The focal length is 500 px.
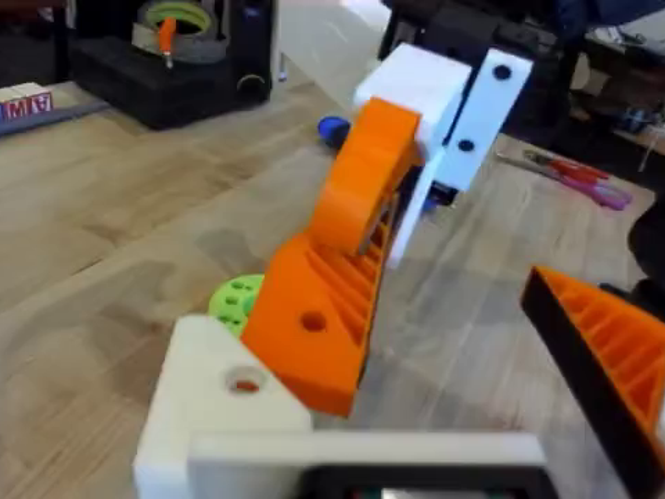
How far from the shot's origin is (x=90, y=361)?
0.32m

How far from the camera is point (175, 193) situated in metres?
0.51

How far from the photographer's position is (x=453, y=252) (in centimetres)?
55.0

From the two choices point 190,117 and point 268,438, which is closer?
point 268,438

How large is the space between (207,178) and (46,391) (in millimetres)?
305

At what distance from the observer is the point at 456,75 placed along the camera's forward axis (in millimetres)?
195

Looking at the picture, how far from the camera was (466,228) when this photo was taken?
60.1 cm

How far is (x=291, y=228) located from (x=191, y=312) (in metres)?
0.16

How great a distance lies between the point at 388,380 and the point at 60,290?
0.25 meters

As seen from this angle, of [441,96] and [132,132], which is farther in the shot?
[132,132]

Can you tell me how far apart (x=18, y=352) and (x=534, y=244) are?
53.4 centimetres

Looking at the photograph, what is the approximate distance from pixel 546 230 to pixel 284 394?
610 millimetres

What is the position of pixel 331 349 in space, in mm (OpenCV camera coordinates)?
(0, 21, 108)

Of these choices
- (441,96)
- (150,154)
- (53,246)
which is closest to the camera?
(441,96)

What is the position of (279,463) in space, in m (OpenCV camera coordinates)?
(-0.010, 0.038, 0.089)

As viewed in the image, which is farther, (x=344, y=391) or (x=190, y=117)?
(x=190, y=117)

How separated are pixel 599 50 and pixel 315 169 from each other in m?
1.66

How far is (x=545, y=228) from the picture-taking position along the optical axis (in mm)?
651

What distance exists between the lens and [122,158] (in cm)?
53.8

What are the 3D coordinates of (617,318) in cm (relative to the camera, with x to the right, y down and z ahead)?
(7.5, 1.8, 13.9)

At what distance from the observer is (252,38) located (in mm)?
319

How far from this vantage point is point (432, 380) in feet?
1.28

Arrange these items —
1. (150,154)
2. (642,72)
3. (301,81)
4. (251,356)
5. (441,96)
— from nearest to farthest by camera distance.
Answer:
(251,356)
(441,96)
(150,154)
(301,81)
(642,72)
